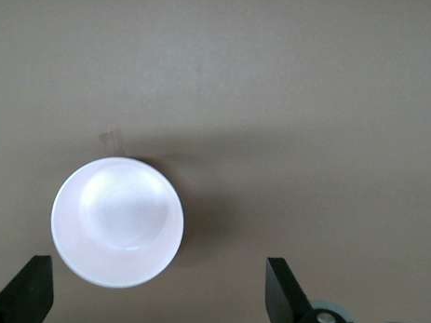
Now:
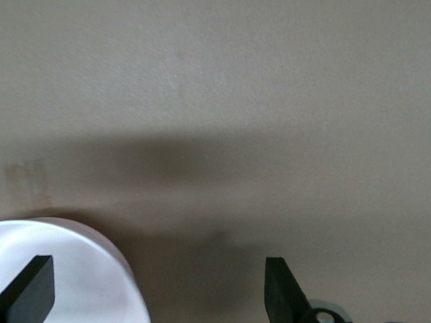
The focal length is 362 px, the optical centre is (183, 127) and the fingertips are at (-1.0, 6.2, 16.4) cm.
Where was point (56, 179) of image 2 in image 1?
[128, 141]
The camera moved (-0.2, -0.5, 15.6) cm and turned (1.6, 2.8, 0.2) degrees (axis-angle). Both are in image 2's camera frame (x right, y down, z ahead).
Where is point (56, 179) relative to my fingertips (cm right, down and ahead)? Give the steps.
Match in image 1: (128, 141)
Lens distortion: small
Corrected for the turn = (128, 141) rotated by (-1.6, -2.8, -0.2) degrees = (110, 152)
Disparity in x = 110 − 56 = 54 px
Pixels from centre = 110 − 183 = -73 px
Depth = (focal length × move right − pixels from centre × move ahead) ÷ disparity = (362 × (-0.2) − (-73) × 15.6) ÷ 54 = (-72.4 − (-1138.8)) ÷ 54 = 1066.4 ÷ 54 = 19.7 cm
Right of the camera = (x − centre x) × depth ÷ focal length = (56 − 183) × 19.7 ÷ 362 = -6.9 cm
Down from the camera = (y − centre y) × depth ÷ focal length = (179 − 127) × 19.7 ÷ 362 = 2.8 cm
Offset = (right, down, depth) − fingertips = (-6.9, 2.8, 19.7) − (-1.0, 6.2, 16.4) = (-5.9, -3.4, 3.3) cm
Between the fingers? no
